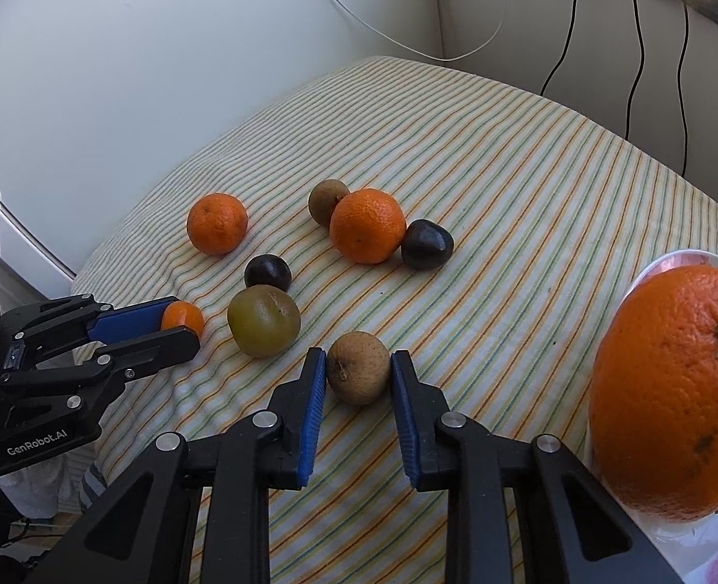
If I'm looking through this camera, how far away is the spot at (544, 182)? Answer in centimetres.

approx. 16.9 cm

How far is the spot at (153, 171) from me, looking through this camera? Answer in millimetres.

approx. 263 mm

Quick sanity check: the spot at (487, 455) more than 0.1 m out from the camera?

no

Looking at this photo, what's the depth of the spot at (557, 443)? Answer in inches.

approx. 2.6 in

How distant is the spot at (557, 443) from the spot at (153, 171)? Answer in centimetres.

approx. 36.7 cm

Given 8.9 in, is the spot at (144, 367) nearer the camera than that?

yes

